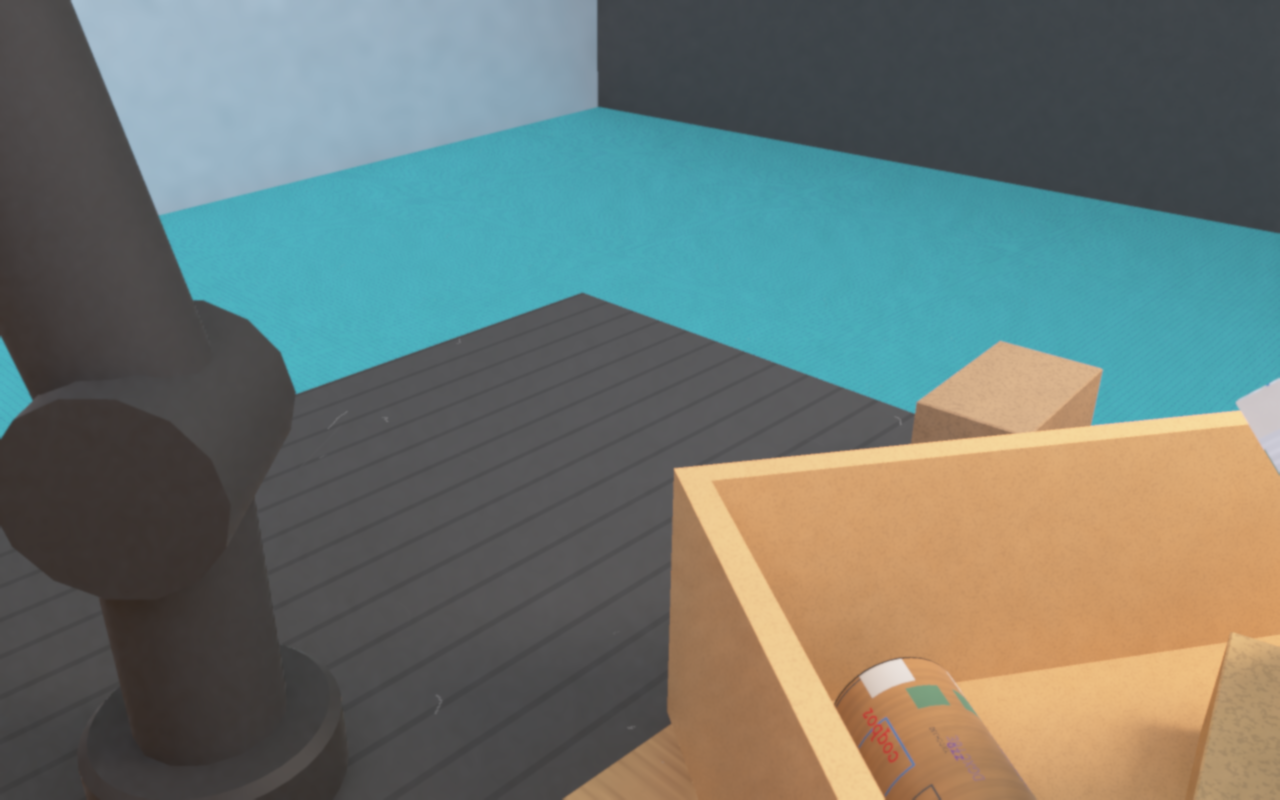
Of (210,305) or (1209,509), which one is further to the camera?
(1209,509)

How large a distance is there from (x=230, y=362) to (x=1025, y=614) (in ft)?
1.120

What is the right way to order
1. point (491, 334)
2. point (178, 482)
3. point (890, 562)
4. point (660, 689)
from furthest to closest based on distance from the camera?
1. point (491, 334)
2. point (660, 689)
3. point (890, 562)
4. point (178, 482)

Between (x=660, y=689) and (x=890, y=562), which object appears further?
(x=660, y=689)

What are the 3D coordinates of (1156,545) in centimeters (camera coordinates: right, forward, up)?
(22.4, 49.1, -6.3)

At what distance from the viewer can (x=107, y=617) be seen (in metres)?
0.390

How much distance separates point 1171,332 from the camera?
252.7 centimetres

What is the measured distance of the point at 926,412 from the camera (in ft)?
1.782

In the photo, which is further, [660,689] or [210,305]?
[660,689]

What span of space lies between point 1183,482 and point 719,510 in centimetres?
21.3

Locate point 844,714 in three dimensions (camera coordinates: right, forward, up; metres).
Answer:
(0.077, 0.428, -0.119)

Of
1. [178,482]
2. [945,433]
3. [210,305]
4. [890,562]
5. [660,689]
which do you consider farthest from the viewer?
[945,433]

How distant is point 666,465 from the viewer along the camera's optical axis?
0.678m

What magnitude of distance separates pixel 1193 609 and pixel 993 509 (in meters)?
0.129

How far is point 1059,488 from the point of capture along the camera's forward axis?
1.525 ft

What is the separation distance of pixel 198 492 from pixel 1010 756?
329 millimetres

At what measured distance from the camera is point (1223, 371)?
2343 millimetres

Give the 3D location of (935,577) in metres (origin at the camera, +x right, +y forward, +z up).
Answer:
(0.123, 0.471, -0.074)

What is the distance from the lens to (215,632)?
0.389 meters

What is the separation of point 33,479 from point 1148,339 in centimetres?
251.6

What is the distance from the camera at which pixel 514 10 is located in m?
4.062

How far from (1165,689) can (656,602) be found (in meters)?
0.232

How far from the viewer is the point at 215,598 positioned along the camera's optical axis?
1.260 ft
